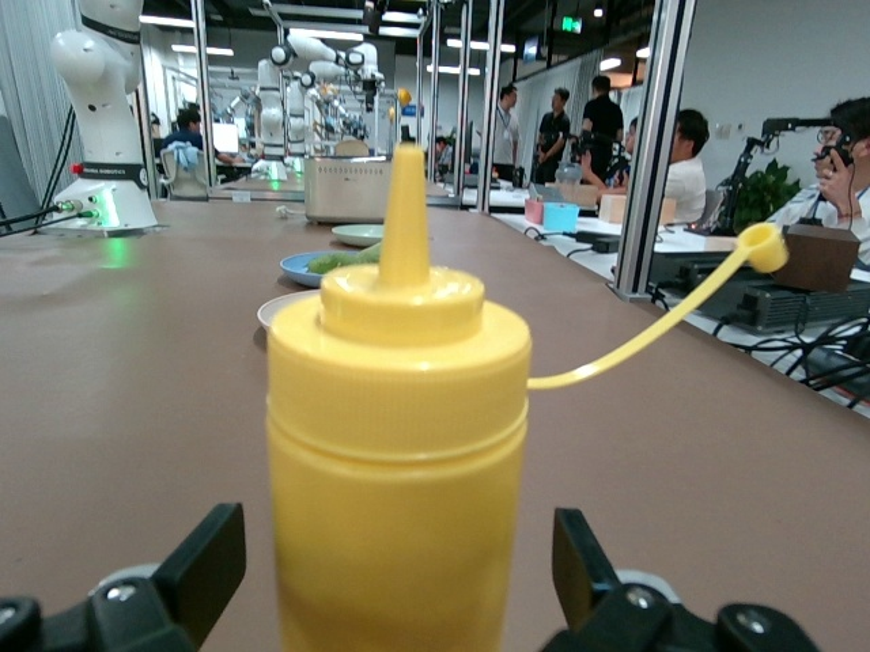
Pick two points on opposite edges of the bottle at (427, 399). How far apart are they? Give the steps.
Actual size ~ 6.1 cm
Endpoints: (270, 397), (527, 401)
Size in the image = sqrt((527 - 270)**2 + (401 - 397)**2) = 257 px
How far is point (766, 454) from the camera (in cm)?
39.0
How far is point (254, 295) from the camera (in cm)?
72.8
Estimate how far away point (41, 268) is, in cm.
82.0
